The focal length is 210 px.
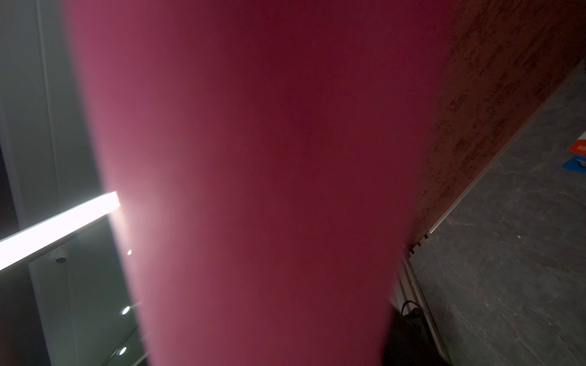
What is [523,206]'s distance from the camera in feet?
1.193

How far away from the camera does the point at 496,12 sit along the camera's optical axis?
430 millimetres

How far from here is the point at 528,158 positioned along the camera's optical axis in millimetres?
392

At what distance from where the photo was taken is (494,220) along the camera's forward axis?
401 millimetres

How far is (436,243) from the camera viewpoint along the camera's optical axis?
1.680ft

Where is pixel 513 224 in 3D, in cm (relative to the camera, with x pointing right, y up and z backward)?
(40.1, -7.5, -36.5)

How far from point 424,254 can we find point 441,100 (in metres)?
0.366

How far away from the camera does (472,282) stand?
38.8 cm

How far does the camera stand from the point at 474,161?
0.535 m

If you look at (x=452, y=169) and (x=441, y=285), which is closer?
(x=441, y=285)

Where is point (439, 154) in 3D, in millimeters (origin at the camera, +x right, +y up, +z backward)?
(401, 62, -547)

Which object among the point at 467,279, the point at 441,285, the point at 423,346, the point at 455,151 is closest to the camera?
the point at 423,346

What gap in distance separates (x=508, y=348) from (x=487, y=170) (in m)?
0.331

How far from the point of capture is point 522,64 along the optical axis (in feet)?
1.475

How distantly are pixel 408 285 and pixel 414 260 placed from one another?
0.201ft

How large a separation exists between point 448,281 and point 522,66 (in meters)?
0.468

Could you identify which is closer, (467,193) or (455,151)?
(467,193)

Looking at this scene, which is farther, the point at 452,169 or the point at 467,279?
the point at 452,169

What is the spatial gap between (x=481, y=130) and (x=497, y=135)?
0.037 m

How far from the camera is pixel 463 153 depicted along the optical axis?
1.753ft

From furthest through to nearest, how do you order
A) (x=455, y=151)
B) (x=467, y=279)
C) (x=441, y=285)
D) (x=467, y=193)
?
1. (x=455, y=151)
2. (x=467, y=193)
3. (x=441, y=285)
4. (x=467, y=279)

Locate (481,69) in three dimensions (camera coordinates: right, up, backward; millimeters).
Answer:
(440, 234, -467)

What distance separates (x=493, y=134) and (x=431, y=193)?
0.189 m
